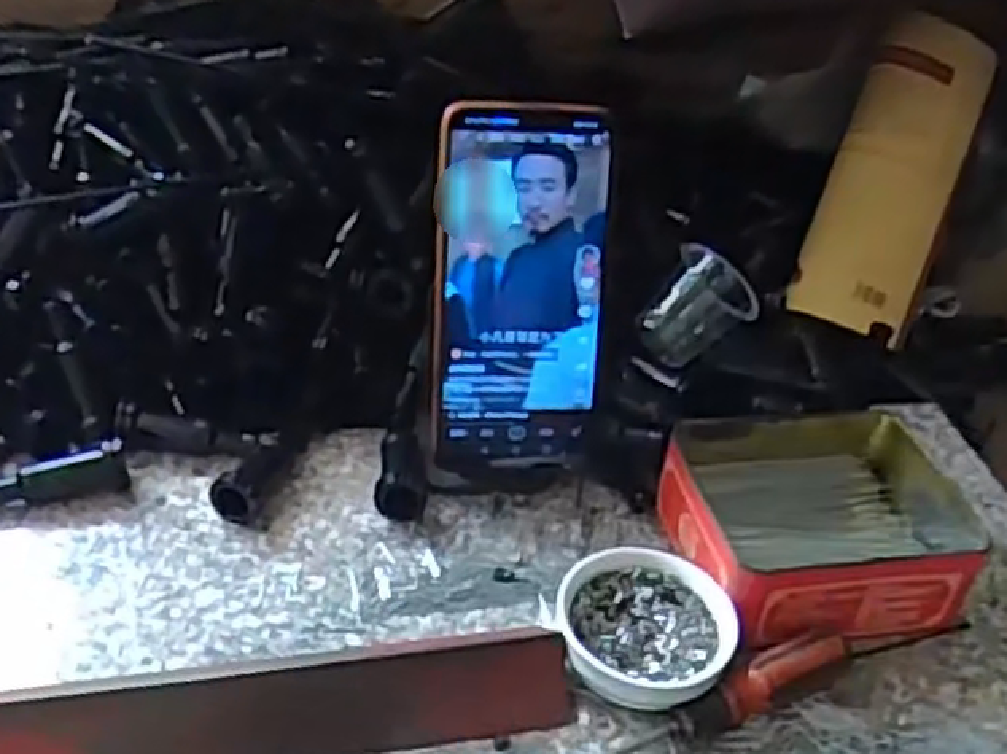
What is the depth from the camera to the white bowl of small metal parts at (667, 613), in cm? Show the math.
Edges: (556, 623), (739, 623)
Actual size across the line of sight ≈ 7.6 cm
Size in pixels = 739 - 556 = 183 px
Focal length ≈ 1120 px
Distance from the camera = focal length × actual size / size in pixels = 1120 × 7.6 / 183 = 46.5 cm
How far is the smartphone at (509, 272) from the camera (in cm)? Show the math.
Edges: (528, 102), (518, 488)
Actual size across the line of sight ≈ 17.6 cm
Size in pixels = √((528 - 518)² + (488 - 102)²) = 386 px
Distance from the camera = focal length × actual size / size in pixels = 1120 × 17.6 / 386 = 51.1 cm
